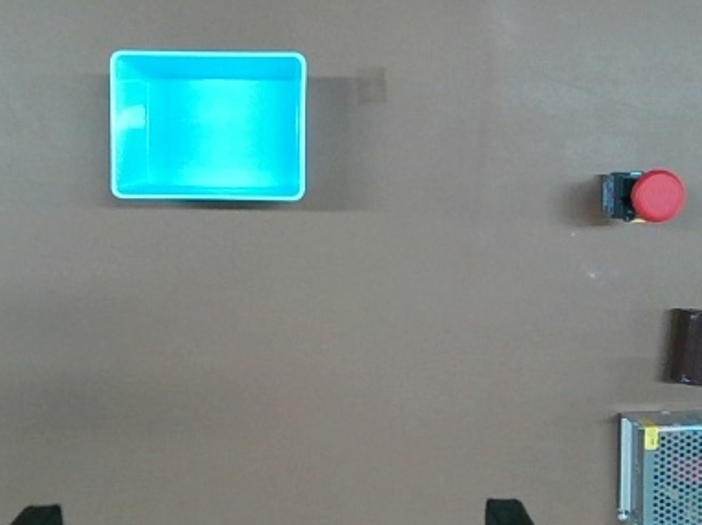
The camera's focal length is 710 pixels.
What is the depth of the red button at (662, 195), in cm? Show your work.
True span ≈ 4.1 cm
Edges: (631, 195), (684, 195)
Span in pixels = 684 − 631 = 53 px
Distance = focal length × true span / span in pixels = 710 × 4.1 / 53 = 54.9 cm
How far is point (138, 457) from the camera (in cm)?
62.3
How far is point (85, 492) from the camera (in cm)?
62.7
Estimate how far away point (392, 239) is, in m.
0.601
